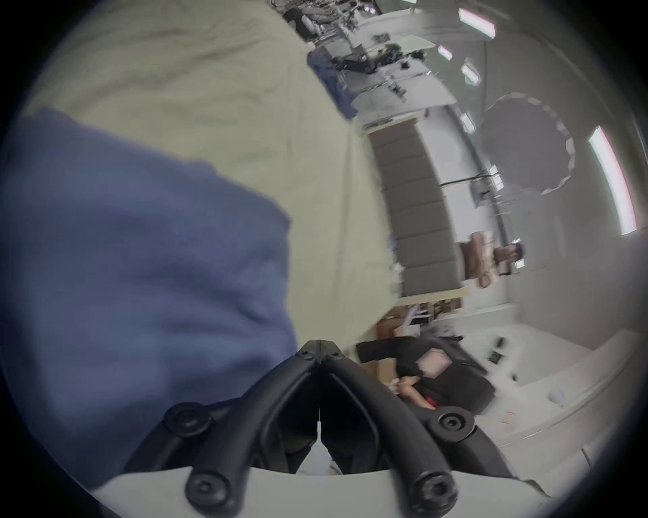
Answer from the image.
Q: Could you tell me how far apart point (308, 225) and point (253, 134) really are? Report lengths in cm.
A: Approx. 13.8 centimetres
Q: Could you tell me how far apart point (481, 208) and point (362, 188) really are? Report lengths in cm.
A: Approx. 638.5 centimetres
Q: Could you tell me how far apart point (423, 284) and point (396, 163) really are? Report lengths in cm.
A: Approx. 73.4 centimetres
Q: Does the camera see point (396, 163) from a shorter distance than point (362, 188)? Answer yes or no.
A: No
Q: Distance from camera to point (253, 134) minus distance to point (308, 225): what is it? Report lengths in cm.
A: Approx. -8.3 centimetres
